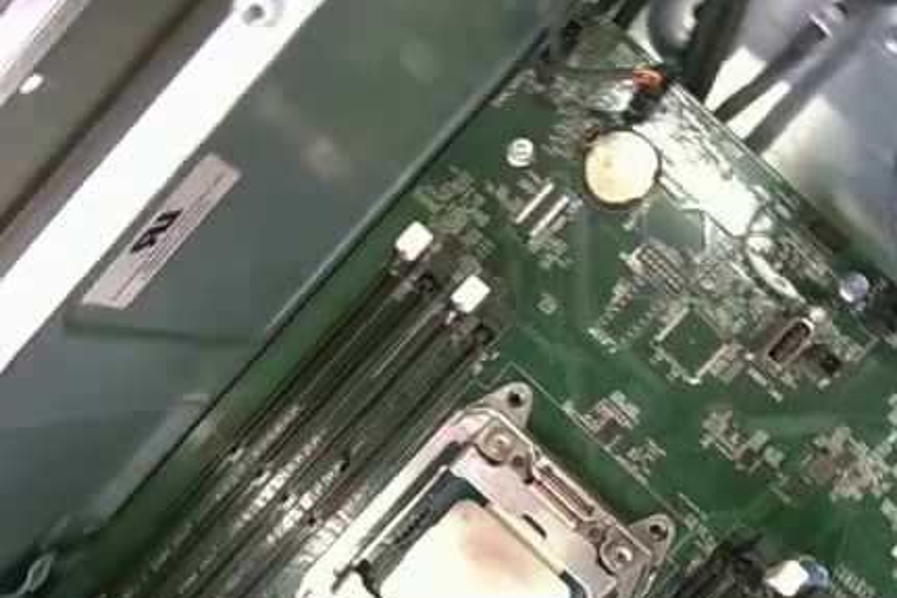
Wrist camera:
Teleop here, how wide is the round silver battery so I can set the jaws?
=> 20 millimeters
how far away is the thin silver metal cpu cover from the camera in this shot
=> 232 millimeters
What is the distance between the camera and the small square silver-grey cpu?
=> 232 millimeters
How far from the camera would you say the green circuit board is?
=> 234 millimeters
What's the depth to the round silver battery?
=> 227 millimeters
